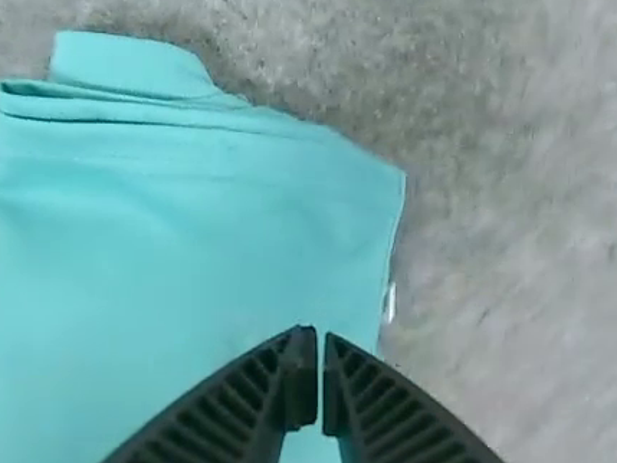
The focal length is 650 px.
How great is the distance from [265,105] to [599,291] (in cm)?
17.4

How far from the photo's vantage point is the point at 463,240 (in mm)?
276

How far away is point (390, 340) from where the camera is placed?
0.880 feet

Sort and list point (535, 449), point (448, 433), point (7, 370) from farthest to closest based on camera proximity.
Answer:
point (535, 449)
point (7, 370)
point (448, 433)

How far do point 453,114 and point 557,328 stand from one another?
108 millimetres

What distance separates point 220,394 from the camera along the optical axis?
0.366 ft

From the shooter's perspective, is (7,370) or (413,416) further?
(7,370)

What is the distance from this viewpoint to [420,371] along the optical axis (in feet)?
0.891

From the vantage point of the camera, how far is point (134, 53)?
0.722 ft

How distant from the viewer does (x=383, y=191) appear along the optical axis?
23.1 centimetres

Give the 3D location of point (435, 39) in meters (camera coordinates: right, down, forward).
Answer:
(0.054, -0.081, 0.272)

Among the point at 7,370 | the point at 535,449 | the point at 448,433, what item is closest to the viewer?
the point at 448,433

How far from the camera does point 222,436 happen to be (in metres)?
0.100

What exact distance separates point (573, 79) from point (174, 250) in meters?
0.192

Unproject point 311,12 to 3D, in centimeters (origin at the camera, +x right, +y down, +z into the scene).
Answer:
(0.1, -8.7, 26.0)

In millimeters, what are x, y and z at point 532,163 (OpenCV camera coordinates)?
(100, -31, 284)

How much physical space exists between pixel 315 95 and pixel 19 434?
0.159 meters

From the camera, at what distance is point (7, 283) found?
22.0 centimetres

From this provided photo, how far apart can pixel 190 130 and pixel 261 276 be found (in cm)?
5.6

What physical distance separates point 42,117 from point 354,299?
119mm

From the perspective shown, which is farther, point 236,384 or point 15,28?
point 15,28

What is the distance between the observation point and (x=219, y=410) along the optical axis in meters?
0.106

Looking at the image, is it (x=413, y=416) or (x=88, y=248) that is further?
(x=88, y=248)
